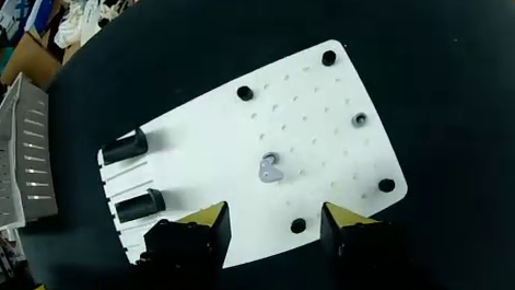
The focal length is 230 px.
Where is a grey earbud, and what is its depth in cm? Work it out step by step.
Pixel: (269, 167)
Opposite edges: (265, 155), (273, 182)
Span in the image = sqrt((273 - 265)^2 + (182 - 155)^2) = 28 px
Real span: about 2.1 cm
Depth = focal length * real span / span in the image = 230 * 2.1 / 28 = 17.2 cm
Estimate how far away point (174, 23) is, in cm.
24.5
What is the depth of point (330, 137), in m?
0.190
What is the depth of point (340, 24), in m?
0.217
